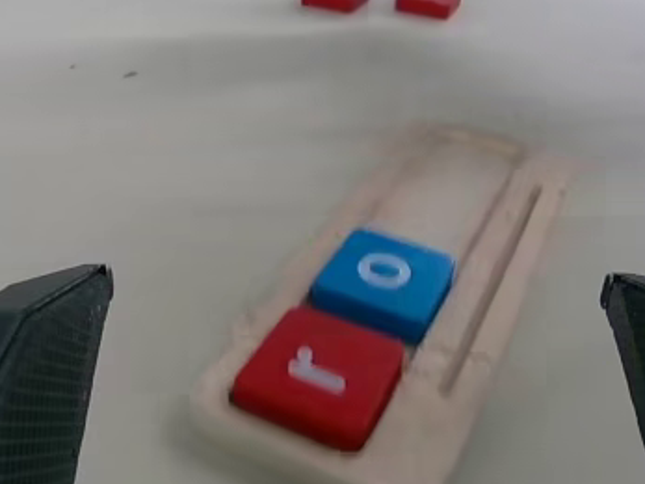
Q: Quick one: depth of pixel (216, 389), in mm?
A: 174 millimeters
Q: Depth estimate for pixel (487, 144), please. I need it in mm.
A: 290 millimeters
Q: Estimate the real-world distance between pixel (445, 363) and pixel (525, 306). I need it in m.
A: 0.045 meters
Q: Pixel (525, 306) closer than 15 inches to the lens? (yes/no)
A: yes
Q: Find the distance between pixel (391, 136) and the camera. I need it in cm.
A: 29.0 centimeters
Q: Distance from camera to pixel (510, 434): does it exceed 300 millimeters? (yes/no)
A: no
